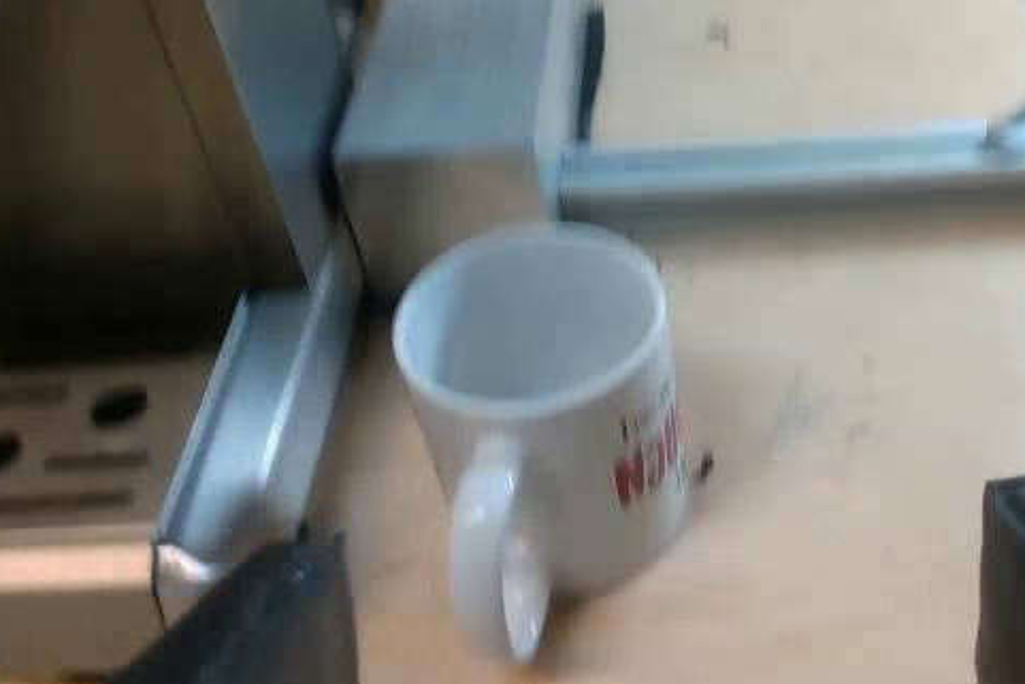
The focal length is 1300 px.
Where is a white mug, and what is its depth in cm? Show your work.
Position in the image: (533, 354)
Edges: (507, 228), (591, 593)
Span in the image = √((591 - 507)² + (593 - 228)²) = 375 px
True span ≈ 12.0 cm
Depth = focal length · true span / span in the image = 1300 · 12.0 / 375 = 41.6 cm
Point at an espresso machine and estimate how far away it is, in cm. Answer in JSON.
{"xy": [145, 278], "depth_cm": 46.5}
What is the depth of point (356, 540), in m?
0.448
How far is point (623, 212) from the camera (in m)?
0.543
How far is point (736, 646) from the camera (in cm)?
40.2
